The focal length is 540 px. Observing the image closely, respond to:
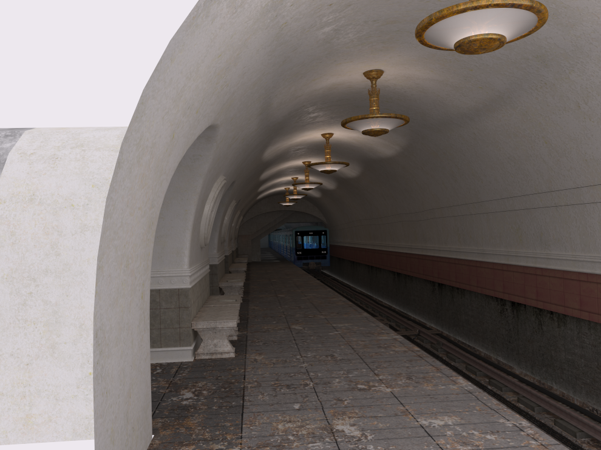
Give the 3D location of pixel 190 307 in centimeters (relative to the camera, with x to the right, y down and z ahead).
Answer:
(-148, 111, 720)

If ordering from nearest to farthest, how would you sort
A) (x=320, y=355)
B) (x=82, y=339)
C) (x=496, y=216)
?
1. (x=82, y=339)
2. (x=320, y=355)
3. (x=496, y=216)

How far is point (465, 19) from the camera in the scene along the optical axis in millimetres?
4017

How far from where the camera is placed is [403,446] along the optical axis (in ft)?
13.5

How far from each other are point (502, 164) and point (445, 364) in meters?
4.33

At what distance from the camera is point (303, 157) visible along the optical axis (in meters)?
16.5

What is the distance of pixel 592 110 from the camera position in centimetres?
641

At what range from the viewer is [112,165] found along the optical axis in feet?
15.7

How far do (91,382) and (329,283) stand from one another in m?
23.7

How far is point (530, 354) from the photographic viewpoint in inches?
375

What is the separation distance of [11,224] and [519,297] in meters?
8.28

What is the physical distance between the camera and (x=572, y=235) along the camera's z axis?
26.1 ft

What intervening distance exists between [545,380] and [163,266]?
656 centimetres

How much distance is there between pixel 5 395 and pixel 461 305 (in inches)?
406

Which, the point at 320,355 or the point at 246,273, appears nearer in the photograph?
the point at 320,355

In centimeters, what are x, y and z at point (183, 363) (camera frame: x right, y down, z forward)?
(-153, 181, 703)

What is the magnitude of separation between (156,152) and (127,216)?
0.59 meters

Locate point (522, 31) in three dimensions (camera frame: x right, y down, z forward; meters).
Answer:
(1.76, -1.53, 4.27)

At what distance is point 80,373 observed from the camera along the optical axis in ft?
14.6

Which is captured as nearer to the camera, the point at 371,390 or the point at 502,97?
the point at 371,390

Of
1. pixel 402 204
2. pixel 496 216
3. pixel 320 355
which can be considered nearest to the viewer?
pixel 320 355

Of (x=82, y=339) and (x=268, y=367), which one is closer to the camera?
(x=82, y=339)

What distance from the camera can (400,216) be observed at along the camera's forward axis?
16.6 metres
